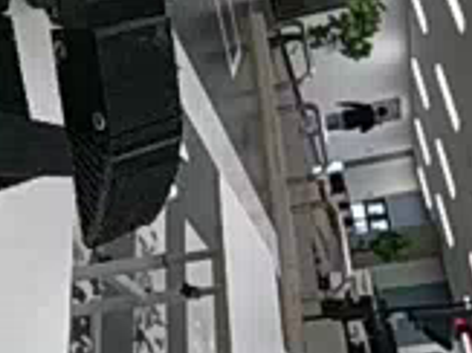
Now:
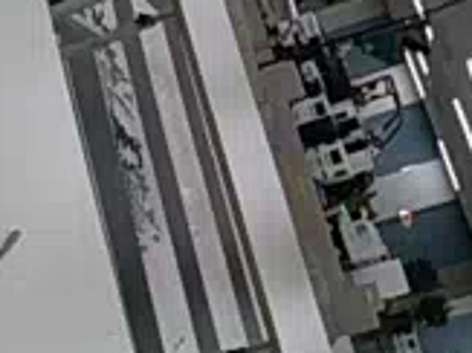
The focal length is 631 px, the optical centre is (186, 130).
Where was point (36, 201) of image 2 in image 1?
out of view
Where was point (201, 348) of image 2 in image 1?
out of view
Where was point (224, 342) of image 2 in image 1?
out of view
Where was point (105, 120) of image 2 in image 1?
out of view
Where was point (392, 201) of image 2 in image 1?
out of view
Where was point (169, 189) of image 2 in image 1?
out of view
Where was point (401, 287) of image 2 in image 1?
out of view
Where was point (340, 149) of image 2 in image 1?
out of view
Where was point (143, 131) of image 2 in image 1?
out of view
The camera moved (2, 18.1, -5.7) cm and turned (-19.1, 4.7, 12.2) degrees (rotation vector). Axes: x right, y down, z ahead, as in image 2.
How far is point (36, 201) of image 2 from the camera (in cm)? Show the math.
Match in image 1: out of view, so can't triangulate
Depth ≈ 51.4 cm
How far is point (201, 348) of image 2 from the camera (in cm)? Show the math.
Match in image 1: out of view, so can't triangulate
Depth ≈ 291.2 cm
